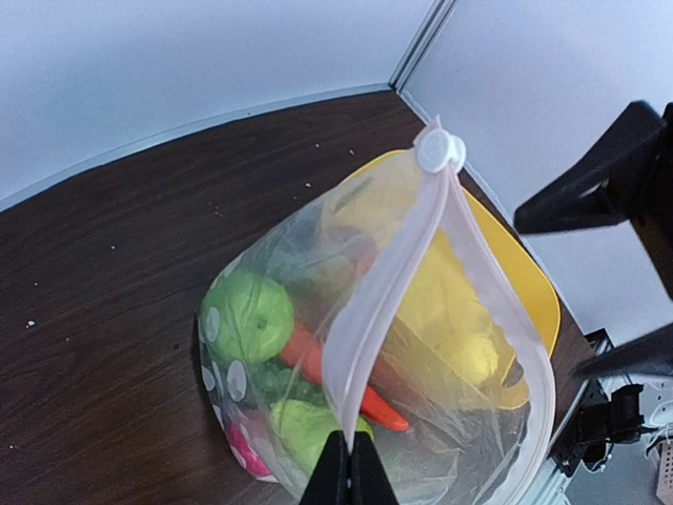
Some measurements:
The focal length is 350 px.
### how far behind the spot at (332,489), depth-wise, is the spot at (155,386) (mm)? Return JSON.
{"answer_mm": 254}

### By what amount is the spot at (250,476) deeper than the spot at (337,445) (mm)? Return JSON.
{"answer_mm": 230}

### Not the pixel distance, the real one: how far is the spot at (332,489) from the spot at (376,103) (mm)? Return JSON.
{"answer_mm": 699}

### What's the as-the-crow-flies distance from the spot at (115,371) to the spot at (250,476) (mm)? Return JSON.
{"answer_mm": 179}

### Could you work out the distance between the spot at (155,386) and the spot at (97,326) (mm)? Return JSON.
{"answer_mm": 95}

### More than 260 millimeters between the camera and the spot at (376,103)? Return JSON.
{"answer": true}

### how far away is the spot at (97,326) from the camera in this shot
(Unit: mm) Return JSON.
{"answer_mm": 319}

